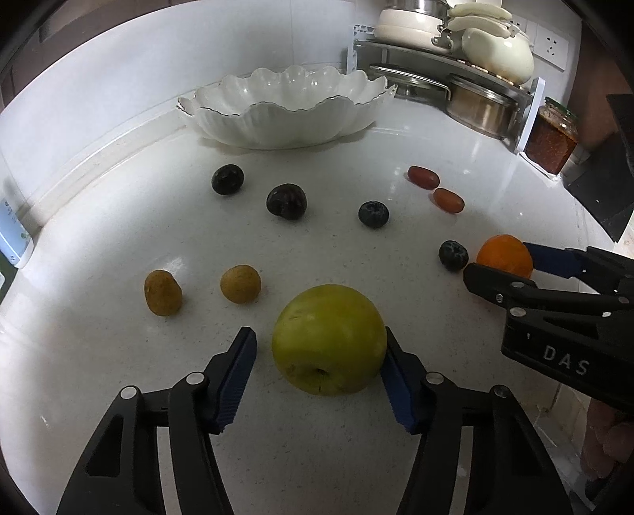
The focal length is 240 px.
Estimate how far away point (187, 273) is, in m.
0.152
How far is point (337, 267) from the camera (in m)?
0.153
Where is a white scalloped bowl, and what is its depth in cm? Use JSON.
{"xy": [282, 109], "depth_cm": 16.7}
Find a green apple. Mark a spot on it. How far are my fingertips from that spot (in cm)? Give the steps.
Where the fingertips would meet: at (313, 331), depth ≈ 13.1 cm
Green apple: at (329, 335), depth ≈ 8.5 cm
Forward = object depth − fingertip depth = 8.5 − 13.1 = -4.6 cm
Right of the fingertips ≈ 0.6 cm
Down from the fingertips ≈ -1.1 cm
Total distance = √(forward² + right² + down²) = √((-4.6)² + 0.6² + (-1.1)²) = 4.8 cm
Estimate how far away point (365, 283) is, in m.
0.146
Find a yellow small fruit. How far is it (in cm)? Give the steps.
Pixel: (241, 285)
Opposite edges: (220, 289), (260, 279)
Span in pixels = √((260 − 220)² + (289 − 279)²) = 41 px
True span ≈ 2.3 cm
Depth = focal length × true span / span in pixels = 240 × 2.3 / 41 = 13.5 cm
